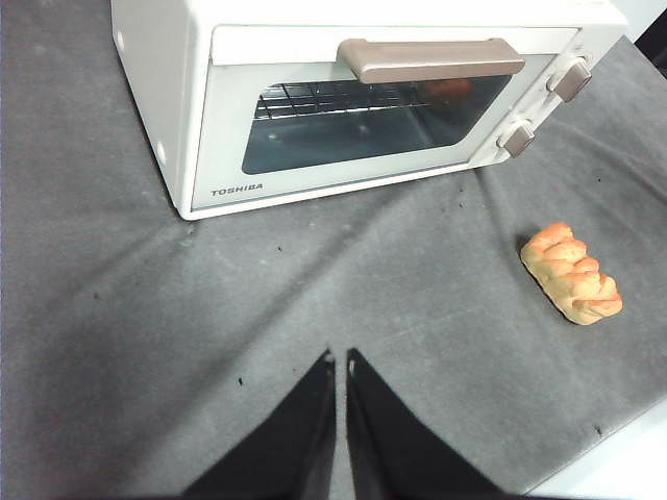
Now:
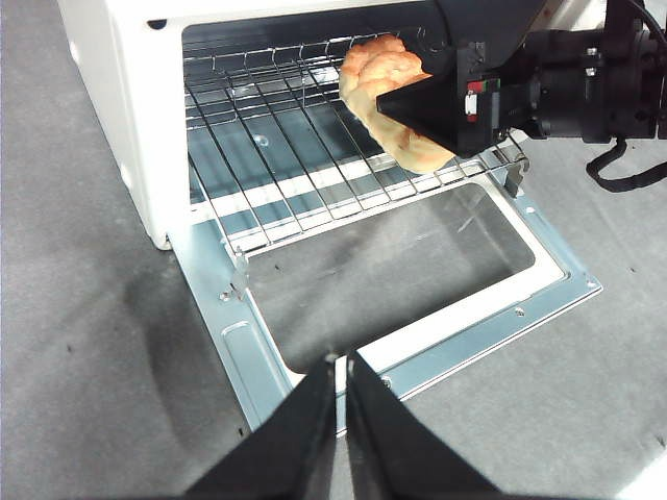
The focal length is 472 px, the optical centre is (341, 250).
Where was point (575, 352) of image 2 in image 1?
[532, 348]
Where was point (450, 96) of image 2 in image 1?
moved
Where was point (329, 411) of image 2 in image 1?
on the gripper
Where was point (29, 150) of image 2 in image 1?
[68, 123]
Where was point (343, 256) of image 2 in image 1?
[338, 245]
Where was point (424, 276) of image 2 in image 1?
[407, 270]
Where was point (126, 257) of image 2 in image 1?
[149, 225]
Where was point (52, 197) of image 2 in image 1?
[86, 166]
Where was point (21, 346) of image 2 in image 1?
[53, 290]
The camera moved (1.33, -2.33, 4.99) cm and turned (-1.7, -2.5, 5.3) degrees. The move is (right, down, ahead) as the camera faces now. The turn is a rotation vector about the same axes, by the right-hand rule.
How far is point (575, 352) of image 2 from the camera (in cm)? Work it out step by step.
Same point in image 1: (532, 348)
Lens distortion: small
Without the rotation = (532, 348) rotated by (1.7, 2.5, -5.3) degrees = (563, 316)
Parallax in y = 316 - 352 = -36 px
Pixels from centre = 316 - 250 = 66 px
Depth = (focal length * move down - pixels from centre * move ahead) / parallax = (472 * (-2.33) - 66 * 4.99) / (-36) = (-1099.76 - 329.34) / (-36) = -1429.1 / (-36) = 39.7 cm
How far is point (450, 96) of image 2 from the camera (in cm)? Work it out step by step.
Same point in image 1: it moved, so can't triangulate
Estimated depth ≈ 28.3 cm
